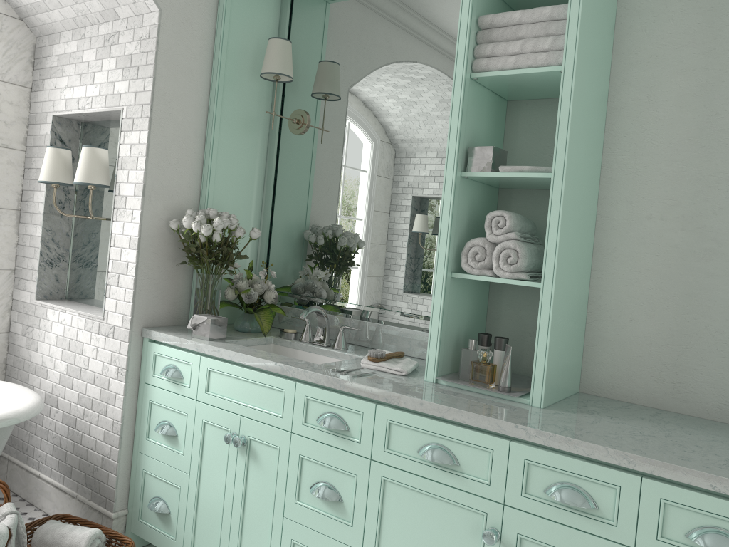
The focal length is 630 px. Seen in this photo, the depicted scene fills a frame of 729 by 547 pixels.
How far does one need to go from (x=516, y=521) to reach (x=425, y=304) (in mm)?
1235

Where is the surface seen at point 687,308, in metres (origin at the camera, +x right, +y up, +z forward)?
(1.25, -0.24, 2.44)

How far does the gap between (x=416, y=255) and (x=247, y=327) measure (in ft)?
3.26

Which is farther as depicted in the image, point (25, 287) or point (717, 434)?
point (25, 287)

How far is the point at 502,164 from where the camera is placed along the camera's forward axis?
2.58m

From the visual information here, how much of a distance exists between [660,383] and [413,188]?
1416 mm

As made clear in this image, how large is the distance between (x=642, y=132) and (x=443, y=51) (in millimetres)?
1045

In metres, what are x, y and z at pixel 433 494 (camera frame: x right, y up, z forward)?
(0.24, -0.87, 2.22)

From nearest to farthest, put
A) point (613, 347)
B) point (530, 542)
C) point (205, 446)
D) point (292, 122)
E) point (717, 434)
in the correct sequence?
point (530, 542)
point (717, 434)
point (613, 347)
point (205, 446)
point (292, 122)

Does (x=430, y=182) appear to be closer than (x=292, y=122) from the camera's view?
Yes

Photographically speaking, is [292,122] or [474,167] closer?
[474,167]

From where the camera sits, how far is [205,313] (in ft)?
10.5

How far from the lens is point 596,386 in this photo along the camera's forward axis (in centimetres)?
262

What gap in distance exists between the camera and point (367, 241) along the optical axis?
3320mm

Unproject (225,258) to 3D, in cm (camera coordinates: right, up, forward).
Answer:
(-72, -6, 325)

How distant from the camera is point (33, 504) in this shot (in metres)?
3.62

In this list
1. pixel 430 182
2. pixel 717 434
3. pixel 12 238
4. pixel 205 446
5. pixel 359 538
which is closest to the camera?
pixel 717 434

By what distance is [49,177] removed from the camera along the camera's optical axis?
3.49m

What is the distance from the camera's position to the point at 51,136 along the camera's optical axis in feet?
12.1

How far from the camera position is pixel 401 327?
3158 millimetres

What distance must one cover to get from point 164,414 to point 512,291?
5.85ft

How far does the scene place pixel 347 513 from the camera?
2.44 metres

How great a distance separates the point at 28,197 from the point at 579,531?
3.49 metres
